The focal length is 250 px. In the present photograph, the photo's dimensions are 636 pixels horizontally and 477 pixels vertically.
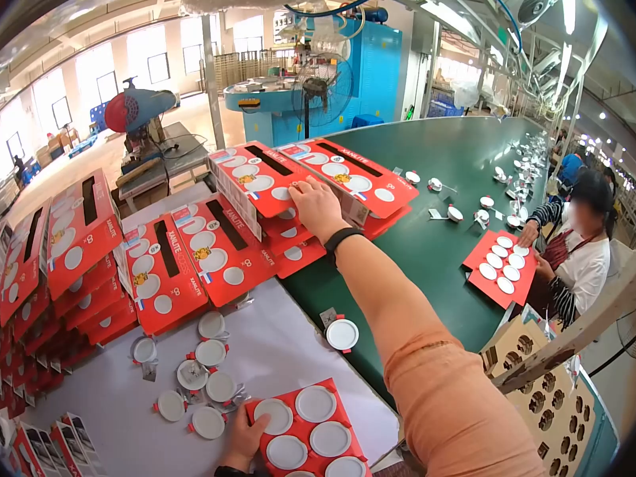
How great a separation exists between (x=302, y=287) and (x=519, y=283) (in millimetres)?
735

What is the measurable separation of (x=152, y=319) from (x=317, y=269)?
1.441ft

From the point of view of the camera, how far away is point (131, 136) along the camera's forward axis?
3.673 feet

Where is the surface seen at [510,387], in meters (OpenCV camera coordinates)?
(0.344, 0.255, 0.266)

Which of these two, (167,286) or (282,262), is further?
(282,262)

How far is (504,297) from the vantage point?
0.590 metres

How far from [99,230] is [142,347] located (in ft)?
1.144

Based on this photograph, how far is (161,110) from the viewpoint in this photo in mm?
1079

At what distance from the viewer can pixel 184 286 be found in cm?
49.8

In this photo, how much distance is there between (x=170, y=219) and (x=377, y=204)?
59.7 centimetres

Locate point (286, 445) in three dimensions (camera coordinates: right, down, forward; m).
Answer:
(-0.050, 0.363, 0.313)

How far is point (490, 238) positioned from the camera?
813 millimetres

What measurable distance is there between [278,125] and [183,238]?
201.9cm

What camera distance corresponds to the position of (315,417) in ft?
1.144

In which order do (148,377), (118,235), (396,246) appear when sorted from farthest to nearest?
(396,246) → (148,377) → (118,235)

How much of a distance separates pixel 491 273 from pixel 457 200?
528mm

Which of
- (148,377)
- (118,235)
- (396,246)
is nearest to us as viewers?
(118,235)

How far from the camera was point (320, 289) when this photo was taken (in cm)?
63.1

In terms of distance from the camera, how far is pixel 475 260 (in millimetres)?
711

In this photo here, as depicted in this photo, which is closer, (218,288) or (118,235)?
(118,235)

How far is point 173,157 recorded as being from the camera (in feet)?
4.029

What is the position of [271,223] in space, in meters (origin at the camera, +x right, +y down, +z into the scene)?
(-0.107, -0.035, 0.565)

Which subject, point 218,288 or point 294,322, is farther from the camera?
point 294,322
